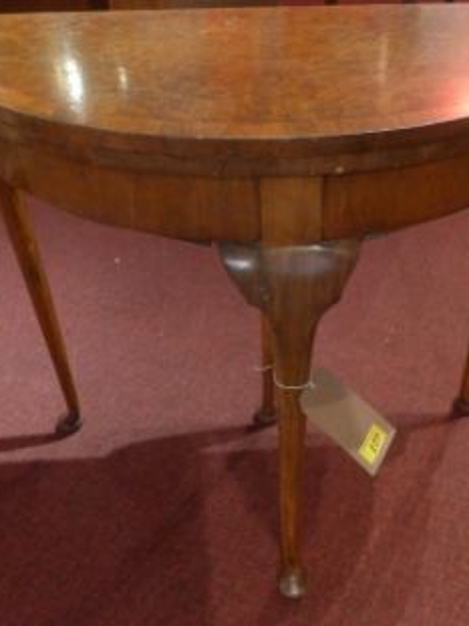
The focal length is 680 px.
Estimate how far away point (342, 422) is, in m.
0.794
